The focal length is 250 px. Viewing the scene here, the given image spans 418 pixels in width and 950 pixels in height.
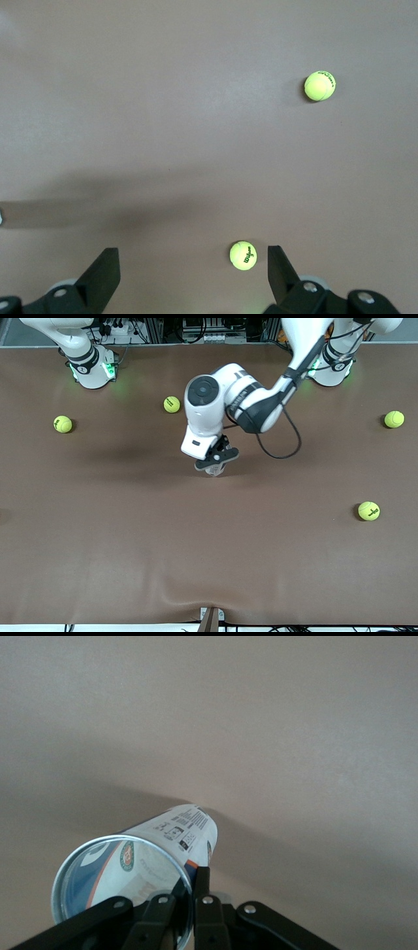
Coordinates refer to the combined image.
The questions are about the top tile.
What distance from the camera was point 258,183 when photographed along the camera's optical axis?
65.2cm

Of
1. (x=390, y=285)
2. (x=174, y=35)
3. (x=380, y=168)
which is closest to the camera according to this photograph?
(x=174, y=35)

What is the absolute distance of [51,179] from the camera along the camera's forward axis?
2.131 ft

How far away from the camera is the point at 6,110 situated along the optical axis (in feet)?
2.05

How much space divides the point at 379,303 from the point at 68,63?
2.347 feet

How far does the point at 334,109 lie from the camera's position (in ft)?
2.05

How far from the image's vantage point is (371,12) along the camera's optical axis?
23.32 inches

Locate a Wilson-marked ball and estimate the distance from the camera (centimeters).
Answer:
[243,256], 62.5 centimeters

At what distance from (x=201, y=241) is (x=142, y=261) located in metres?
0.17

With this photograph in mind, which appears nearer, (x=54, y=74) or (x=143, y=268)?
(x=54, y=74)

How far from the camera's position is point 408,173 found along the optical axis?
64.8cm

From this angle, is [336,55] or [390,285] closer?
[336,55]

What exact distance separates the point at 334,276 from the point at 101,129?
0.74 meters

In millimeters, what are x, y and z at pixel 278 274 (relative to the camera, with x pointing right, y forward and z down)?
(34, 126, 59)

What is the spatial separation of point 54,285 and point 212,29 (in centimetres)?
79.3

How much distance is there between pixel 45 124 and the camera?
630 mm

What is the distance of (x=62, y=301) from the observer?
10.1 centimetres

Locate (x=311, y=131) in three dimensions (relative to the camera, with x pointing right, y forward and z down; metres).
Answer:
(0.255, 0.634, -0.066)
